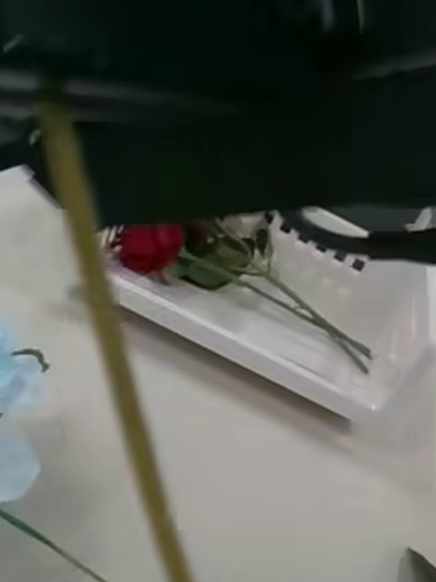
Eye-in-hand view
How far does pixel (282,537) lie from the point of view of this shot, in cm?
51.5 centimeters from the camera.
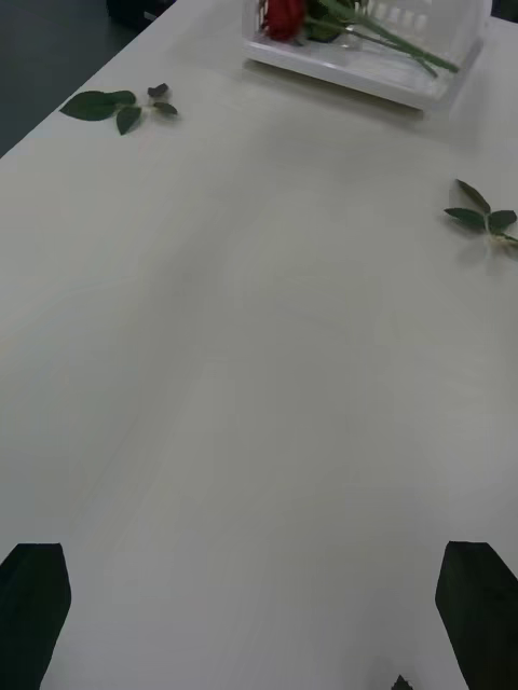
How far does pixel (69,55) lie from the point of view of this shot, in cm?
193.1 centimeters from the camera.
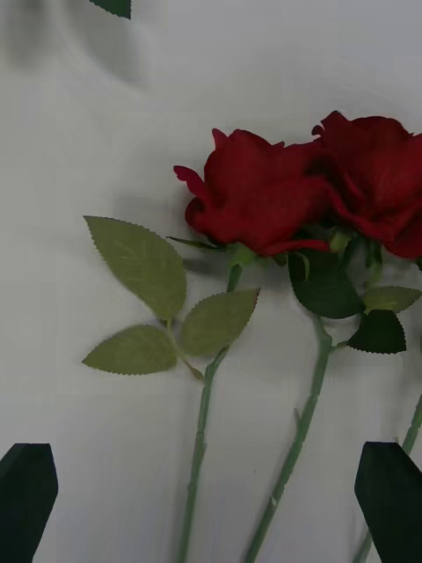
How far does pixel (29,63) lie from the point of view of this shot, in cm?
19.7 centimeters from the camera.
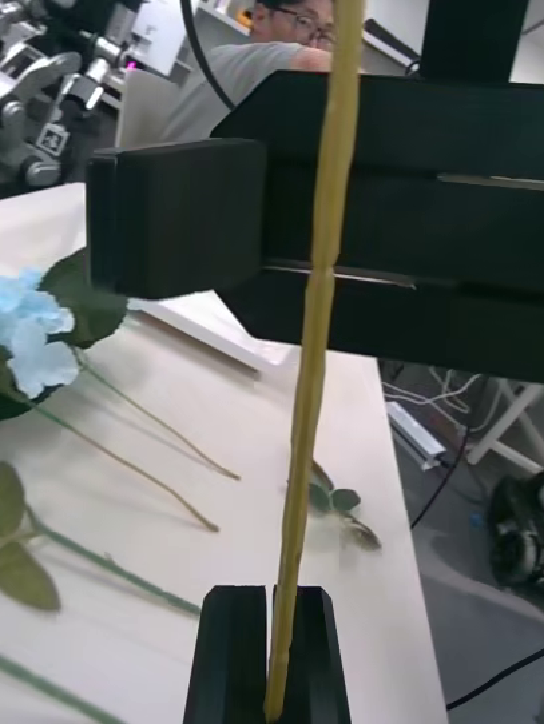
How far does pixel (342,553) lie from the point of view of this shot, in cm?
54.9 centimeters from the camera.
